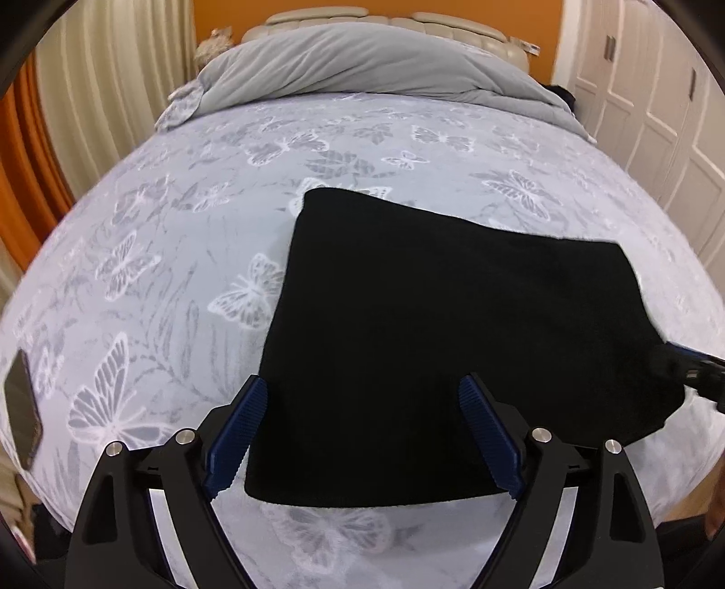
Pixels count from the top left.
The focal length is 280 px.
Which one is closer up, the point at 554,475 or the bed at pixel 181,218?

point at 554,475

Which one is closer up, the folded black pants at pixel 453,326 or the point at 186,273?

folded black pants at pixel 453,326

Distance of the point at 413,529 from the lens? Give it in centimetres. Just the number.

11.7

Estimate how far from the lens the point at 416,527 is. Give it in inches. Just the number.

4.7

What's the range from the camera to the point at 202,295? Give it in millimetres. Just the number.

212

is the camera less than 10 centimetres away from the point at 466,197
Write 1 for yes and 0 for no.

0

